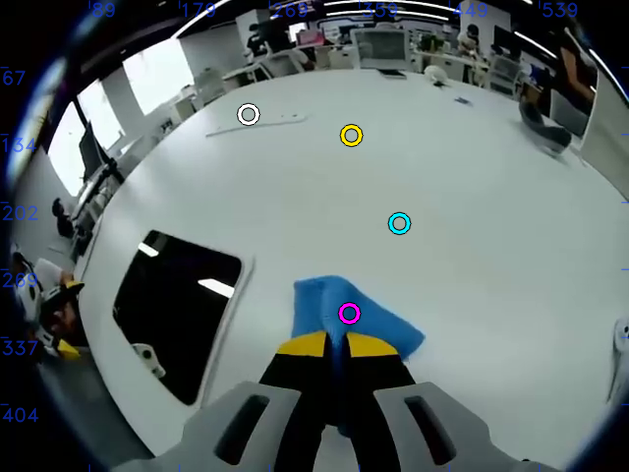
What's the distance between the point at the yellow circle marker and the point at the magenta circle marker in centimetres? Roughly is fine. 27
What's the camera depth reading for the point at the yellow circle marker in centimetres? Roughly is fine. 29
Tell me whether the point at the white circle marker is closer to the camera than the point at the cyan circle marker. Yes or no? No.
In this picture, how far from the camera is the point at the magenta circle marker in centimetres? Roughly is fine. 12
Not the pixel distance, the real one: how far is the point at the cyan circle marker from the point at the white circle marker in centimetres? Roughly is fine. 50
